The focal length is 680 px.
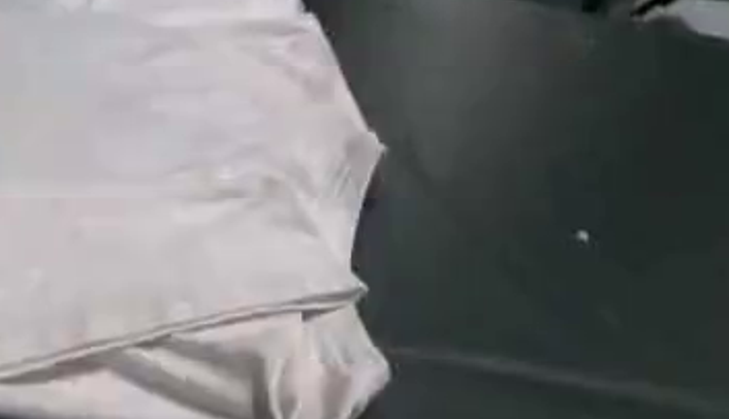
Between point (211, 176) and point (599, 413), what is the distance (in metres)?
0.199

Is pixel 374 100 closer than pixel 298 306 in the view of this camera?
No

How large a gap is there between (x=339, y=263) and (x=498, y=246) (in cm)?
9.6

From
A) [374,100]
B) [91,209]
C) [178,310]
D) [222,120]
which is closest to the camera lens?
[178,310]

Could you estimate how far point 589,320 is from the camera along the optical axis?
31.8cm

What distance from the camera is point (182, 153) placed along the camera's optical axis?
34.1cm

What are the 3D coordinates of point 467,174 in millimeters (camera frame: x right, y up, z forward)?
(57, 19, 400)

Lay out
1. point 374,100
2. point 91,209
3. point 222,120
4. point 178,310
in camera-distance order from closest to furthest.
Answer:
point 178,310 < point 91,209 < point 222,120 < point 374,100

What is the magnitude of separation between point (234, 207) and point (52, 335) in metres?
0.114

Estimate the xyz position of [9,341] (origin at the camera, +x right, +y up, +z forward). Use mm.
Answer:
(-119, -44, 209)

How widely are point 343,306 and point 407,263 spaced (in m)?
0.058

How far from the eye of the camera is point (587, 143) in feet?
1.504

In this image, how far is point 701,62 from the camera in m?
0.612

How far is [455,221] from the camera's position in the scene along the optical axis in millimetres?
359

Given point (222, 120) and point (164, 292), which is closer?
point (164, 292)

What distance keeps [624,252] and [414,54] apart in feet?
0.748

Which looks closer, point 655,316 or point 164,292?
point 164,292

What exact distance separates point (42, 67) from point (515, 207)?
0.285 m

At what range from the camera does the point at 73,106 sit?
360mm

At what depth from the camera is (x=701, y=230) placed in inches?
15.76

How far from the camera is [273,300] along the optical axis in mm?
259

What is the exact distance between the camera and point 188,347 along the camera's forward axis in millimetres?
221

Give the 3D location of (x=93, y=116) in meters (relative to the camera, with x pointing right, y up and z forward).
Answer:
(-0.147, 0.051, 0.356)
